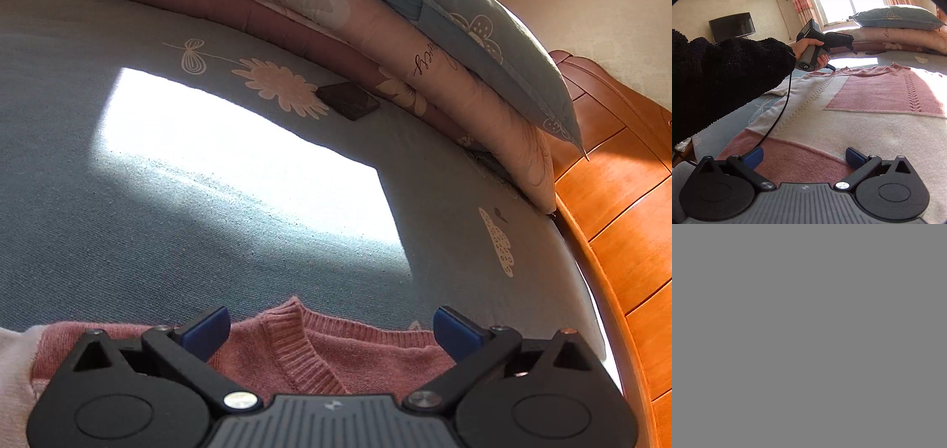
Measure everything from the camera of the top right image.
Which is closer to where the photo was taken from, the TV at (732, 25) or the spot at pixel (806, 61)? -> The spot at pixel (806, 61)
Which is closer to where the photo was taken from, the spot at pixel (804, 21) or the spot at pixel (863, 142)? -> The spot at pixel (863, 142)
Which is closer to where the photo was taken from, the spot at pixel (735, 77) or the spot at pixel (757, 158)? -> The spot at pixel (757, 158)
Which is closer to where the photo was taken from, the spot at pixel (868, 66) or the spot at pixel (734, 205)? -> The spot at pixel (734, 205)
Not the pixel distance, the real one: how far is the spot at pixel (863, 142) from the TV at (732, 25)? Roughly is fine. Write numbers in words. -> Two thousand eighty-three millimetres
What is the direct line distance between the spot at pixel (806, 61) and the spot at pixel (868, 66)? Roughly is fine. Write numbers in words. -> Two hundred eighty-nine millimetres
